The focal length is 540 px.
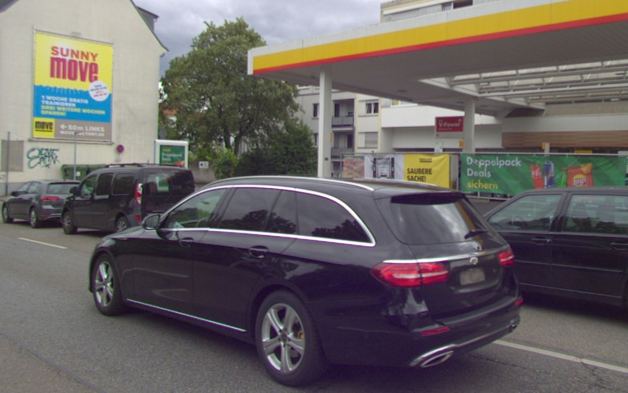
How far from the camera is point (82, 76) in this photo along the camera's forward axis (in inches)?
1445

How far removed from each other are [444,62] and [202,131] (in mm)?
26095

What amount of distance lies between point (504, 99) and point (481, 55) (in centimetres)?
997

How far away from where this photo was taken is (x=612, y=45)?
44.8 ft

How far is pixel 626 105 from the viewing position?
83.6 ft

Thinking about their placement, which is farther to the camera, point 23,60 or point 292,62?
point 23,60

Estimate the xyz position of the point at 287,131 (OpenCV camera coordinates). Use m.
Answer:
(-2.55, -6.24, 52.64)

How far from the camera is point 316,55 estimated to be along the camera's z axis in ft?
54.6

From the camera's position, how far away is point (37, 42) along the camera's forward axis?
34643 mm

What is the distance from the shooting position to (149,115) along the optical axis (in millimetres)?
40192

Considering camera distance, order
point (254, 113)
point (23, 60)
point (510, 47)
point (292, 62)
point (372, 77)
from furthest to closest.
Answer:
1. point (254, 113)
2. point (23, 60)
3. point (372, 77)
4. point (292, 62)
5. point (510, 47)

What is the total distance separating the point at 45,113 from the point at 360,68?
81.2 feet

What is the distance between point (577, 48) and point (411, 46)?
4.74 m

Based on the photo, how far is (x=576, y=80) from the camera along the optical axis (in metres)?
20.4

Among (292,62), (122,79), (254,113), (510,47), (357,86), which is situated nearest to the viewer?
(510,47)

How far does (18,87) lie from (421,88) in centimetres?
2561

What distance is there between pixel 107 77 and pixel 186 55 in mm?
8066

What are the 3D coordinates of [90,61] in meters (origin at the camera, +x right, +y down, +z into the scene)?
(-14.90, -8.83, 36.97)

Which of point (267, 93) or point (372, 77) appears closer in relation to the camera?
point (372, 77)

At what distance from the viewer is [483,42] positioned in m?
14.1

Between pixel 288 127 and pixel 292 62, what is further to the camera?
pixel 288 127

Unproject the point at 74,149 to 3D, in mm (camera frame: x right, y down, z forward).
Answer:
(-15680, -3075, 36743)

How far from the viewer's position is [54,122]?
1406 inches
